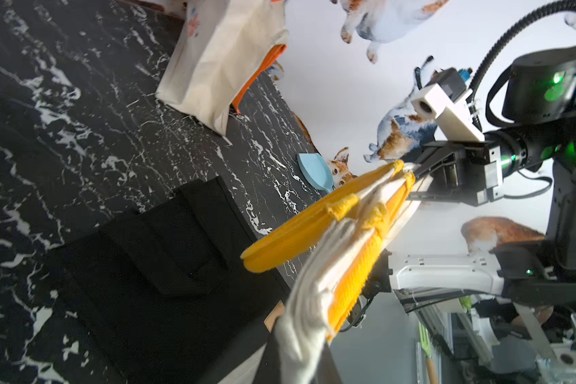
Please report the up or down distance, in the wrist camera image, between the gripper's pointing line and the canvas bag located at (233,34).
Up by 14.5 centimetres
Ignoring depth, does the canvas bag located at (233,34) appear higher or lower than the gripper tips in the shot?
Higher
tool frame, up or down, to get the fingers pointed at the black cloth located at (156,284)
Down
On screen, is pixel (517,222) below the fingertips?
No
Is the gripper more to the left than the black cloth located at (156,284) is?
No
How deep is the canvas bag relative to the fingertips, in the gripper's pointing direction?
About 39.4 centimetres
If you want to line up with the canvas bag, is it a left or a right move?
Left
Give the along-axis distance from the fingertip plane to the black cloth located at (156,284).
About 15.9 centimetres
